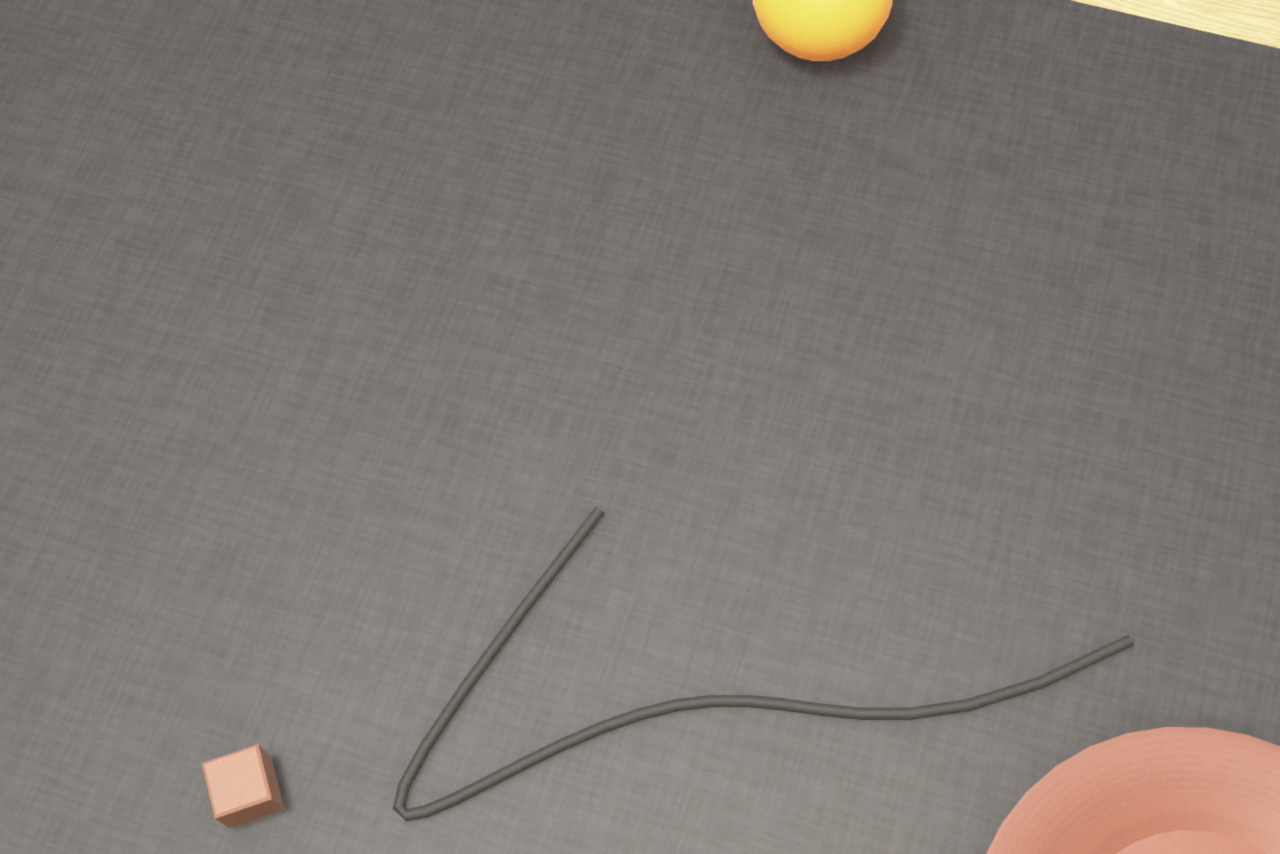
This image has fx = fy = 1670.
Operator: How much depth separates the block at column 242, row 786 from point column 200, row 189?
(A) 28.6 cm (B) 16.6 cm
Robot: B
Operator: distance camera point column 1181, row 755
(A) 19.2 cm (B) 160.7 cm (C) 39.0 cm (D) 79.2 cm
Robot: D
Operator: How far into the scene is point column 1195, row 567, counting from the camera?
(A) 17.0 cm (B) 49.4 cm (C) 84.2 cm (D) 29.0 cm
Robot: C
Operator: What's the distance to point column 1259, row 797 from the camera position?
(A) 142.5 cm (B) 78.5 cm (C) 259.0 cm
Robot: B
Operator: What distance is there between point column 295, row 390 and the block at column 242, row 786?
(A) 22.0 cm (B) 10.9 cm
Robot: A
